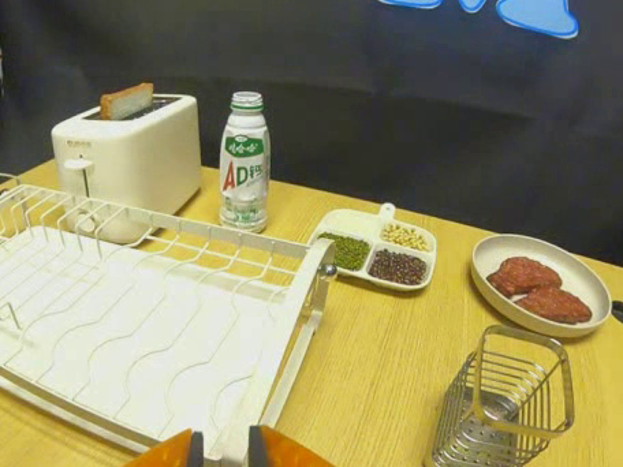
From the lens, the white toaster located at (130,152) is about 45.0 centimetres away.
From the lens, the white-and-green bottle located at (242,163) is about 51.7 centimetres away.
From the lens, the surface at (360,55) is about 68.6 centimetres away.
